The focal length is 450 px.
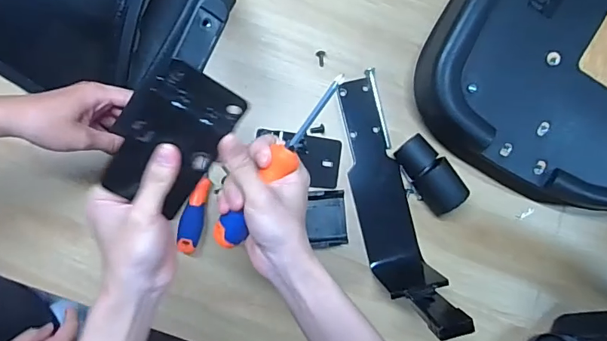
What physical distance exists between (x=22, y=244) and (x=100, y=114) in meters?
0.277

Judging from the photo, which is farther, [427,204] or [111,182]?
[427,204]

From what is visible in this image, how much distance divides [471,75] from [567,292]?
0.352 meters

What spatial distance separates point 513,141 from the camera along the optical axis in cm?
61.9

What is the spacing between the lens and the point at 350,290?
0.645 meters

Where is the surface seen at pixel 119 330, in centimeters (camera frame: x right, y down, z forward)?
(-14.6, 12.6, 35.0)

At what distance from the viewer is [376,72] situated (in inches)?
26.41

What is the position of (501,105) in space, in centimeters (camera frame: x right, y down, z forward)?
(26.8, -8.7, 61.3)

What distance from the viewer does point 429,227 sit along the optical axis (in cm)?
66.0

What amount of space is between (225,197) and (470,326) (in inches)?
11.31

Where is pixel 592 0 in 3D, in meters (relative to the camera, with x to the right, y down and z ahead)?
(0.394, -0.232, 0.622)

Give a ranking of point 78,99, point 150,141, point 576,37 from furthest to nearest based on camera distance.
point 576,37
point 78,99
point 150,141

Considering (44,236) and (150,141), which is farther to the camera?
(44,236)

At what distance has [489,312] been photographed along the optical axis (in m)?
0.665

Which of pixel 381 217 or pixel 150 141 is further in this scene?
pixel 381 217

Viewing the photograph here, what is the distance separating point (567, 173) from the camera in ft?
1.983

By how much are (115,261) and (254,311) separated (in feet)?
1.022

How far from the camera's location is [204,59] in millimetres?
456

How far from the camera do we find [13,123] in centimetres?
43.4

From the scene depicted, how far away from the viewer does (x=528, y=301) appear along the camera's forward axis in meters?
0.666

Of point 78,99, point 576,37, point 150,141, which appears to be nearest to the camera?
point 150,141

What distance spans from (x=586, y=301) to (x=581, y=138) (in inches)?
9.27

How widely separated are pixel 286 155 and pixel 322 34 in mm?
349
